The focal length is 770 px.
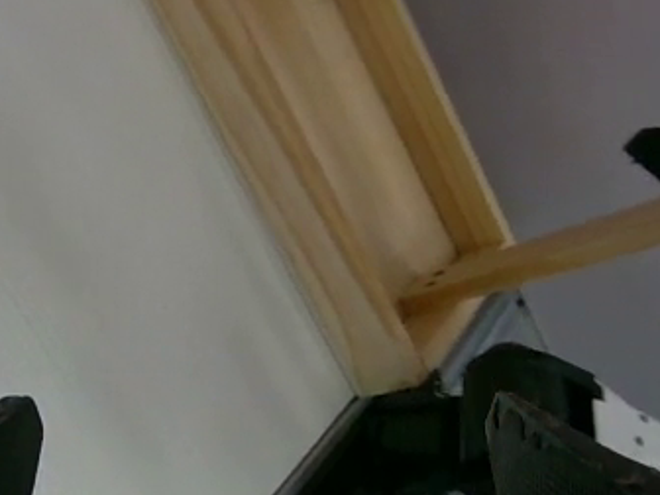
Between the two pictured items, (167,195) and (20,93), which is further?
(167,195)

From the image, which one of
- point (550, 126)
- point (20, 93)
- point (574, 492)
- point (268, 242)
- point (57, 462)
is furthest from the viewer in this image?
point (550, 126)

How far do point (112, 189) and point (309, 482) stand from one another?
216 mm

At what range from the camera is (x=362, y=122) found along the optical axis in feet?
2.131

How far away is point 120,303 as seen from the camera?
1.328 ft

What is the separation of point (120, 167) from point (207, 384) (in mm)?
133

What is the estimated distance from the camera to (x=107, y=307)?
0.396 meters

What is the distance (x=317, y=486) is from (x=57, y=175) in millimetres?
245

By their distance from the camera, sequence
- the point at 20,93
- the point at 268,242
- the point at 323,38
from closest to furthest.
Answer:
the point at 20,93 < the point at 268,242 < the point at 323,38

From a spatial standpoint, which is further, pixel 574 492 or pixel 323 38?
pixel 323 38

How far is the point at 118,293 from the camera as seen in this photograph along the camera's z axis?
40.5 cm

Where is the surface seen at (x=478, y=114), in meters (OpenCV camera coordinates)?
(0.137, -0.122, 0.749)

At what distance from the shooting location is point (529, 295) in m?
0.801

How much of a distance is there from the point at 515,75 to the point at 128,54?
15.17 inches

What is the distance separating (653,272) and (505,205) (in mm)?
146

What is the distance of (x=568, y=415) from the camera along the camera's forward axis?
44.8 cm

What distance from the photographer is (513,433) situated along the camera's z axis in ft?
0.455

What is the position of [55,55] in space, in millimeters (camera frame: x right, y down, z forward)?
(-152, -106, 420)

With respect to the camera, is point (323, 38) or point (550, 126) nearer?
point (323, 38)

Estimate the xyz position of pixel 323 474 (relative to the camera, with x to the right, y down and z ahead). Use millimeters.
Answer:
(-4, 144, 481)

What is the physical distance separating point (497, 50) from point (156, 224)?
40.5cm

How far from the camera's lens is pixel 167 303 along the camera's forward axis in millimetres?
431

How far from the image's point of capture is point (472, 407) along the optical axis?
46.2 cm
